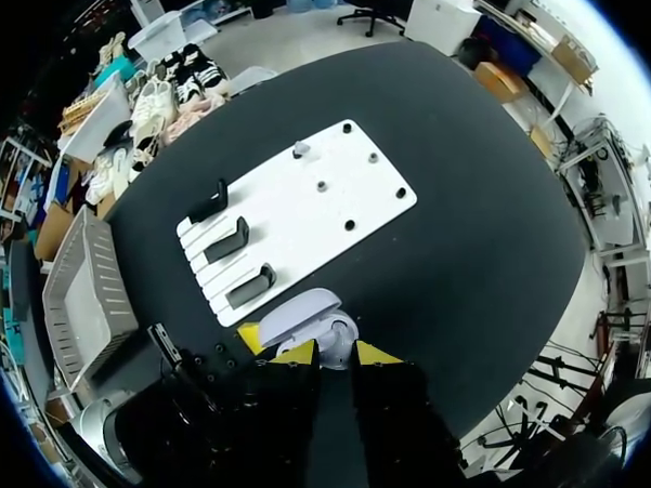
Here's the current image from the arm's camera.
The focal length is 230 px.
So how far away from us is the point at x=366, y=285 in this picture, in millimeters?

about 267 mm

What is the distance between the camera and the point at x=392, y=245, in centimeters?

about 27.5 cm

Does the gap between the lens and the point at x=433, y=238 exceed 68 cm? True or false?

false

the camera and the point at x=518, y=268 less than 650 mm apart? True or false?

true

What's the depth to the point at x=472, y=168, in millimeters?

about 295 mm

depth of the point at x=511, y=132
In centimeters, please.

about 31.4 cm

